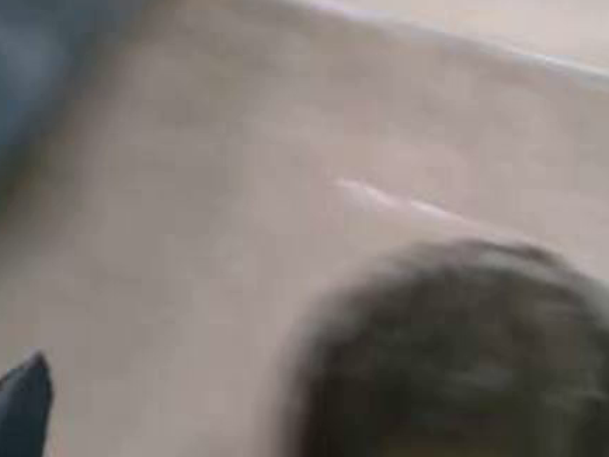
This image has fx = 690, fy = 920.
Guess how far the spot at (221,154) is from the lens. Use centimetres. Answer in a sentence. The spot at (221,154) has a depth from the camera of 90.6 centimetres.
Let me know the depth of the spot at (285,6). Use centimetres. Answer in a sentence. Seen from the camera, the spot at (285,6) lies at a depth of 122.4 centimetres.
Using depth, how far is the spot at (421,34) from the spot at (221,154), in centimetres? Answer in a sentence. The direct distance between the spot at (421,34) and the spot at (221,154) works out to 49.2 centimetres.
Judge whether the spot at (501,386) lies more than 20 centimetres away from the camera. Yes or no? Yes.
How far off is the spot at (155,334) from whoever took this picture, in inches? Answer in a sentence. The camera sees the spot at (155,334) at a depth of 26.8 inches.
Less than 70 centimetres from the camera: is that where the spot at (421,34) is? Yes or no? No.
